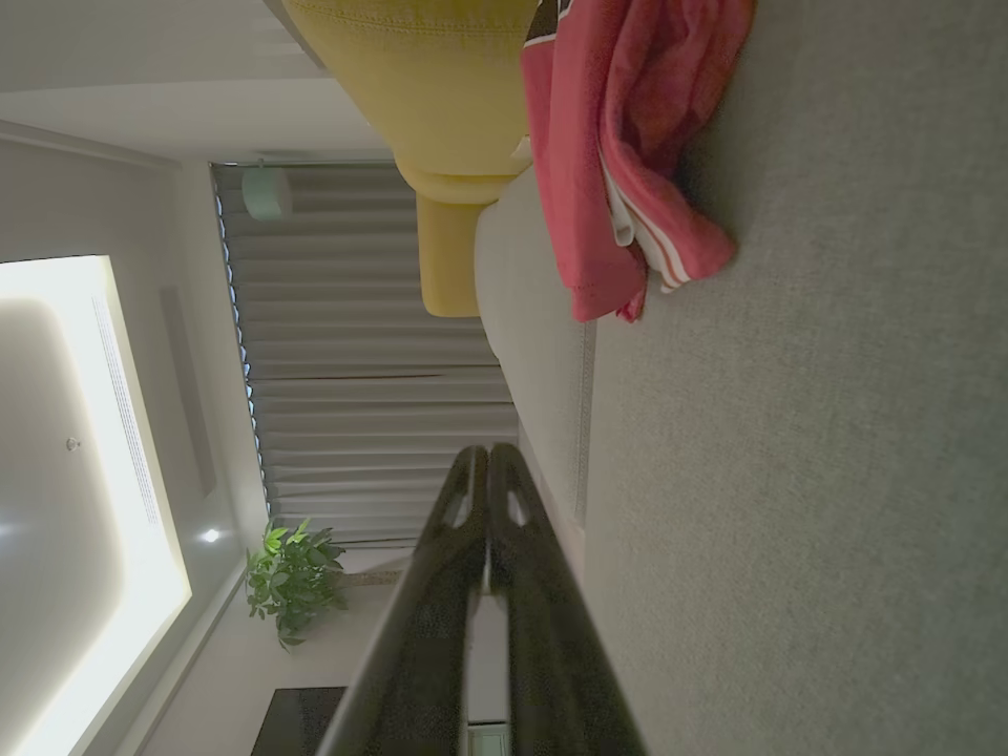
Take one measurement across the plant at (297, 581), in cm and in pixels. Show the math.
Real size ≈ 66.1 cm
Edge pixels: (265, 539), (321, 612)
Size in pixels = √((321 - 265)² + (612 - 539)²) = 92 px
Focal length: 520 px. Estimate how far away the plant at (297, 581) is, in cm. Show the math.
Depth = focal length × real size / size in pixels = 520 × 66.1 / 92 = 373.6 cm
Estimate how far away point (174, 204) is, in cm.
338.7
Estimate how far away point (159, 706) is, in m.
2.754
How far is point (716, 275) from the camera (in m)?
0.214
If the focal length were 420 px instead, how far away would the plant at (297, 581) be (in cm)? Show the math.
Depth = focal length × real size / size in pixels = 420 × 66.1 / 92 = 301.8 cm
